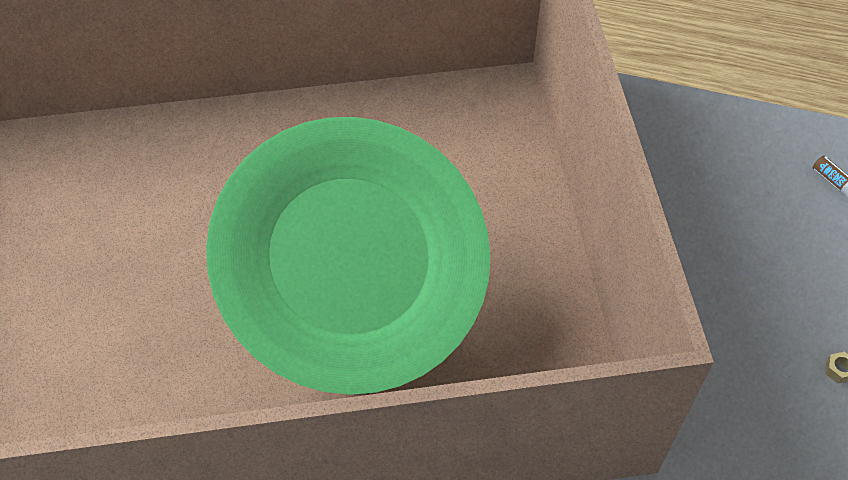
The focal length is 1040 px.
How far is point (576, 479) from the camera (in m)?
0.711
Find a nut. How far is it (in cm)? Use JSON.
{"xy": [834, 370], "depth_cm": 75.6}
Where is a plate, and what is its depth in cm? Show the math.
Position in the image: (348, 255)
Edges: (221, 192), (475, 319)
Apparent size = sqrt((475 - 221)^2 + (319 - 192)^2) = 284 px
Physical size ≈ 19.1 cm
Distance = focal length * physical size / apparent size = 1040 * 19.1 / 284 = 69.9 cm
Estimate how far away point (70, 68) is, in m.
0.860
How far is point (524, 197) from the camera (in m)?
0.852
